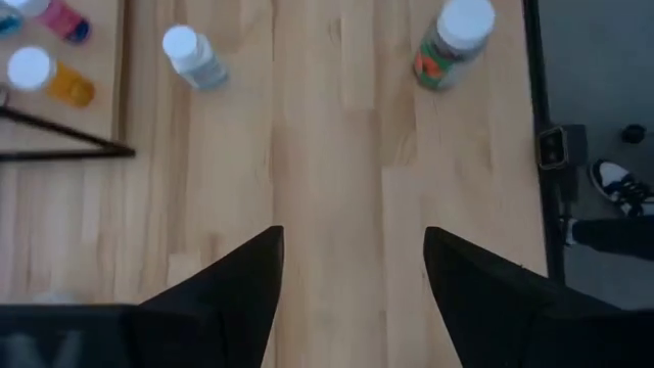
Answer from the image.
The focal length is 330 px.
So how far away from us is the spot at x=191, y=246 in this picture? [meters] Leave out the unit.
0.421
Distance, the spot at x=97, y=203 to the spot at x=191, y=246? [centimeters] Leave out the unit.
14.1
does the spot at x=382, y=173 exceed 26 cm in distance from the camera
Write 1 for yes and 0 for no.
1
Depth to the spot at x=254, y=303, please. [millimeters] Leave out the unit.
75
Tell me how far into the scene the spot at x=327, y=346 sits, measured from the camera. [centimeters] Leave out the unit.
40.2
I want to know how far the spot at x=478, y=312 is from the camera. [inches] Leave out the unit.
3.0
